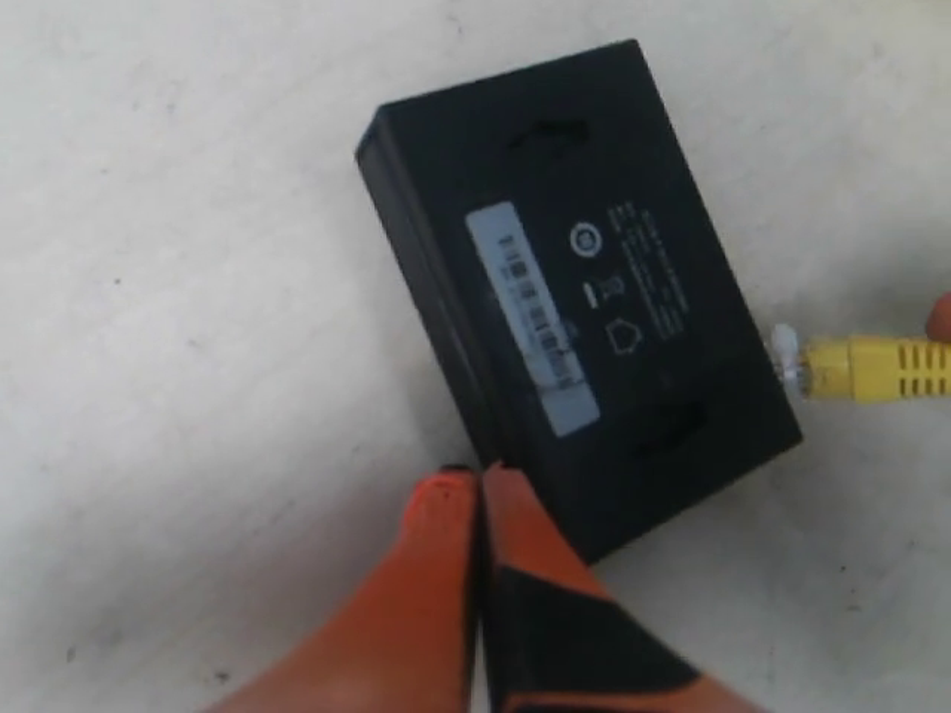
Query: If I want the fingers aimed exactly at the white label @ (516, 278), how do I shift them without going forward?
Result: 0.5 centimetres right / 3.7 centimetres up.
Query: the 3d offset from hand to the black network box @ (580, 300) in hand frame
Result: 1.6 centimetres right / 3.2 centimetres up / 1.5 centimetres forward.
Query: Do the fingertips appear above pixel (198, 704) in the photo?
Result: Yes.
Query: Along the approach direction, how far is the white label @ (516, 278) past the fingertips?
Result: Approximately 1.3 centimetres.
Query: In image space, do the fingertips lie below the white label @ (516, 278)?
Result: Yes.
